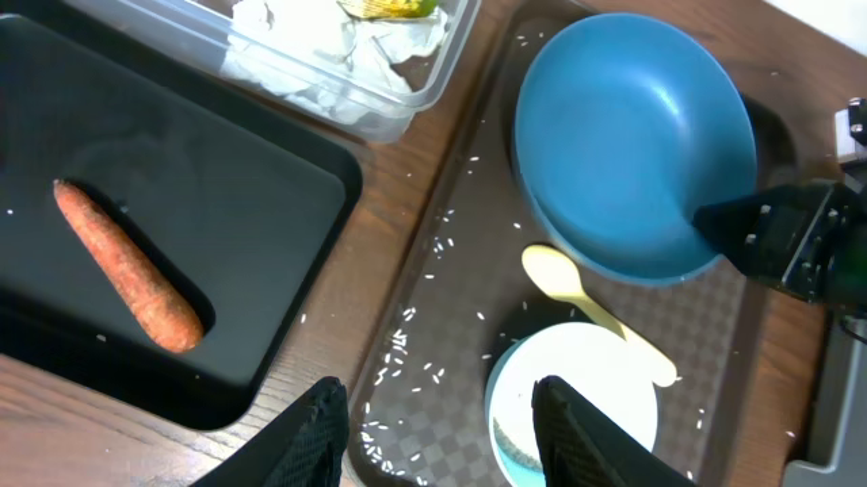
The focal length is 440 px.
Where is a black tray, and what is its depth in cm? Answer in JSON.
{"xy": [226, 188], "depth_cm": 29.7}
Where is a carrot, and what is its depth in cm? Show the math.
Pixel: (164, 313)
Edges: (54, 193), (193, 346)
Apparent span = √((193 − 54)² + (346 − 193)²) = 207 px
Real span ≈ 12.7 cm
Distance = focal length × real span / apparent span = 440 × 12.7 / 207 = 27.0 cm
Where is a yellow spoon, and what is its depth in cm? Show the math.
Pixel: (552, 269)
Edges: (528, 247), (667, 386)
Apparent span = √((667 − 528)² + (386 − 247)²) = 197 px
Real span ≈ 16.0 cm
Distance = focal length × real span / apparent span = 440 × 16.0 / 197 = 35.7 cm
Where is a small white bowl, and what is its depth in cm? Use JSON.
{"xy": [573, 351], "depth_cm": 31.2}
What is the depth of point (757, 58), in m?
0.421
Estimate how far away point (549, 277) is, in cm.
33.4
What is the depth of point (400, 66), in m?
0.332
